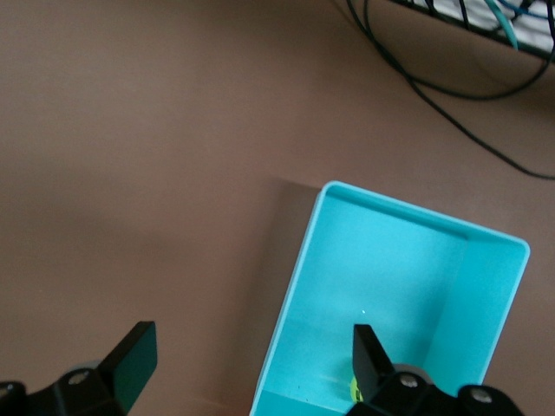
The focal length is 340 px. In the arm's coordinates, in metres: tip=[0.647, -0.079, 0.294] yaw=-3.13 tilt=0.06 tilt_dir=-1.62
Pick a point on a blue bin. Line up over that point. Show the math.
Blue bin: pixel (419, 273)
Spot straight below the gripper: (269, 240)
Gap right in the image ~ 0.206 m
Gap up in the image ~ -0.048 m
Image right, in the arm's axes = (cos(yaw), sin(yaw)) = (cos(-3.13), sin(-3.13)) = (-1.000, -0.012)
Image up, in the arm's axes = (-sin(yaw), cos(yaw)) = (0.012, -1.000)
Move = gap right * image right + gap up * image up = 0.206 * (-1.000, -0.012) + (-0.048) * (0.012, -1.000) = (-0.207, 0.046) m
New position = tip + move = (0.647, -0.079) + (-0.207, 0.046) = (0.440, -0.033) m
Distance to move = sqrt((-0.207)**2 + 0.046**2) = 0.212 m
Lined up to begin with (within 0.02 m)? 0.212 >= 0.02, so no
